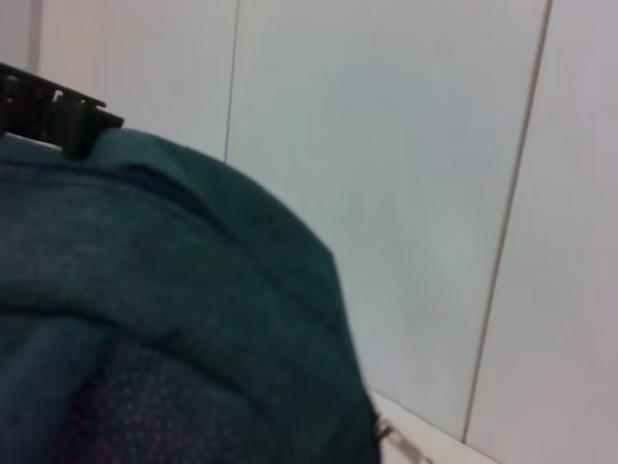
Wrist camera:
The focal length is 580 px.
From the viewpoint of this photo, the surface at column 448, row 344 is 43.4 cm away.
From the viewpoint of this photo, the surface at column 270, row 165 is 59.8 cm away.
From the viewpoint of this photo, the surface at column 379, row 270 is 47.7 cm away.
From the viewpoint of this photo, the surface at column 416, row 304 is 45.3 cm away.
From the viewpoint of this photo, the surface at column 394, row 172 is 46.6 cm away.
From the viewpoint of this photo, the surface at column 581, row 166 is 36.7 cm away.
